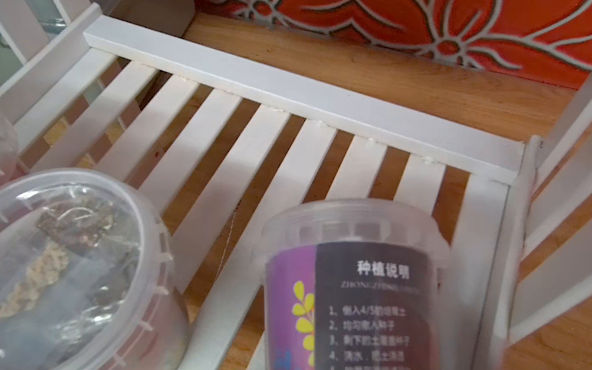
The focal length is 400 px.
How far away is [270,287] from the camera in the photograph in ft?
0.41

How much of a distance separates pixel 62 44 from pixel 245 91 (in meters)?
0.12

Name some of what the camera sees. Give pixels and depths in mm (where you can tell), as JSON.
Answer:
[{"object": "white slatted shelf", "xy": [299, 88], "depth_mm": 235}, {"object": "clear purple-labelled plastic seed container", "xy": [353, 326]}]

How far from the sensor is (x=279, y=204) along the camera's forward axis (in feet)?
0.66

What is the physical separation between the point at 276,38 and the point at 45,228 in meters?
0.41

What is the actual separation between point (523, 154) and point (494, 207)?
31mm

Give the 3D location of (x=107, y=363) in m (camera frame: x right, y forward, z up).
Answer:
(-0.050, 0.103, -0.045)

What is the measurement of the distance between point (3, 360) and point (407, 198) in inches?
6.74

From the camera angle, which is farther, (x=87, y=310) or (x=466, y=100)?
(x=466, y=100)

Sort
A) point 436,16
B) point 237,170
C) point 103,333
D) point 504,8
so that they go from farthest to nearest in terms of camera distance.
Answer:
point 436,16 > point 504,8 > point 237,170 > point 103,333

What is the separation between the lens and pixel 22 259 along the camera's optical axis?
0.12 metres

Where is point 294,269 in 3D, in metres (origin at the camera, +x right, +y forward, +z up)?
(0.000, 0.119, -0.024)

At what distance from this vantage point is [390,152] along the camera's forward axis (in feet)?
0.74

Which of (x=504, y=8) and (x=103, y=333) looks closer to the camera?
(x=103, y=333)

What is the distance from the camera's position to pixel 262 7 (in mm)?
527

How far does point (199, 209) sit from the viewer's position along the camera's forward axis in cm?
20.3

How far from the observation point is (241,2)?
0.53 metres

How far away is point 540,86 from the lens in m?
0.43
